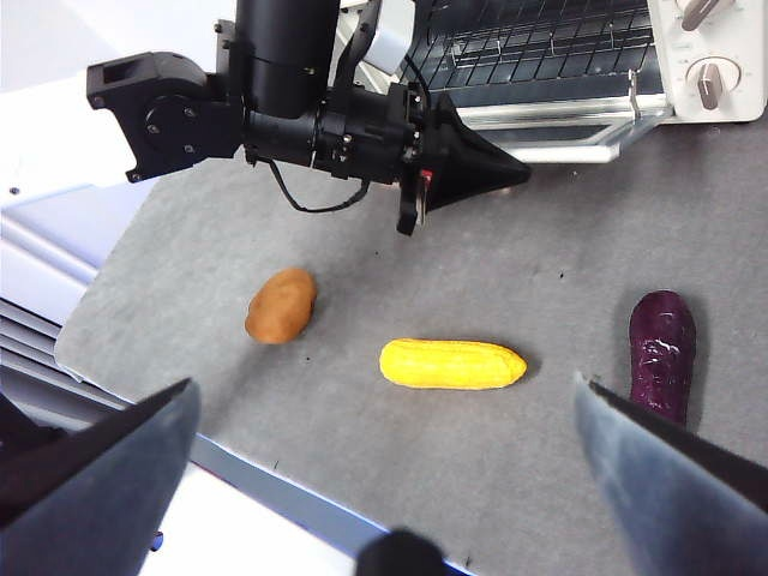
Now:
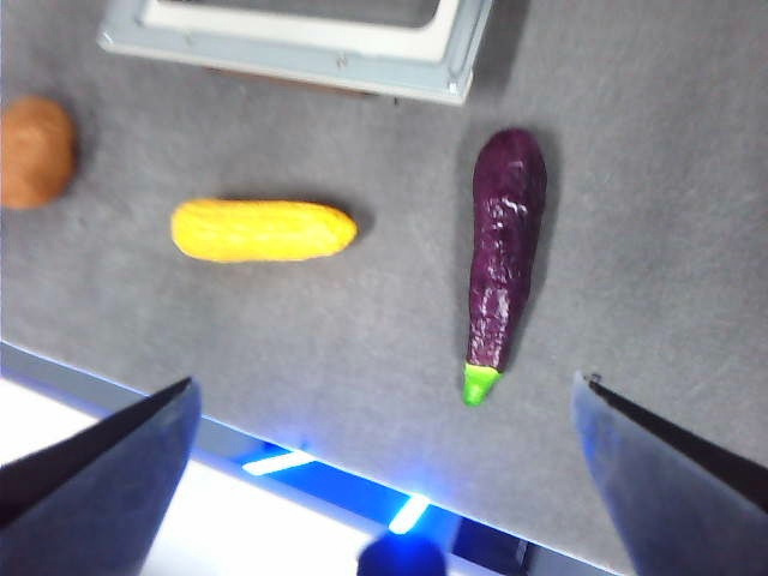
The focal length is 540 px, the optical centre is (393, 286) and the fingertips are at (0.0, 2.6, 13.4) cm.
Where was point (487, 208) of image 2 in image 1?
[642, 346]
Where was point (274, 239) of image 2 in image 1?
[459, 368]
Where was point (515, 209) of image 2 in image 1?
[668, 348]
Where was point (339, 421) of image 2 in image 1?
[502, 540]
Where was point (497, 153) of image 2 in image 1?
[650, 305]
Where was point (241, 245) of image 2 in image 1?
[433, 371]
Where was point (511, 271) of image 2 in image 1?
[667, 401]
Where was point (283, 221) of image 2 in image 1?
[468, 354]
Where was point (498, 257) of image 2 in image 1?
[655, 387]
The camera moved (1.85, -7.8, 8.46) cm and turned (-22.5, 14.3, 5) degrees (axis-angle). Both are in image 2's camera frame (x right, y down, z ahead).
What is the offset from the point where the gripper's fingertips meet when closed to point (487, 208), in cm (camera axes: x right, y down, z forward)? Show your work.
Match in image 1: (642, 346)
Lens distortion: small
With the camera's turn undone = (642, 346) rotated by (22.5, -14.3, -5) degrees = (493, 117)
Parallax in y = 117 - 208 = -91 px
Pixels from centre = 117 - 286 = -169 px
Depth = (focal length * move down - pixels from centre * move ahead) / parallax = (540 * (-7.8) - (-169) * 8.46) / (-91) = (-4212 - (-1429.74)) / (-91) = -2782.26 / (-91) = 30.6 cm
Right of the camera = (x - centre x) * depth / focal length = (487 - 393) * 30.6 / 540 = 5.3 cm
Down from the camera = (y - centre y) * depth / focal length = (208 - 286) * 30.6 / 540 = -4.4 cm
Offset = (right, down, depth) - fingertips = (5.3, -4.4, 30.6) - (0.0, 2.6, 13.4) = (5.3, -7.0, 17.2) cm
Between the fingers? no
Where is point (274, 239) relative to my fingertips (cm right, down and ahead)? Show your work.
Match in image 1: (459, 368)
Lens distortion: small
With the camera's turn undone = (459, 368) rotated by (22.5, -14.3, -5) degrees = (319, 152)
Parallax in y = 152 - 239 = -87 px
Pixels from centre = 152 - 286 = -134 px
Depth = (focal length * move down - pixels from centre * move ahead) / parallax = (540 * (-7.8) - (-134) * 8.46) / (-87) = (-4212 - (-1133.64)) / (-87) = -3078.36 / (-87) = 35.4 cm
Right of the camera = (x - centre x) * depth / focal length = (274 - 393) * 35.4 / 540 = -7.8 cm
Down from the camera = (y - centre y) * depth / focal length = (239 - 286) * 35.4 / 540 = -3.1 cm
Offset = (right, down, depth) - fingertips = (-7.8, -3.1, 35.4) - (0.0, 2.6, 13.4) = (-7.8, -5.7, 22.0) cm
Between the fingers? no
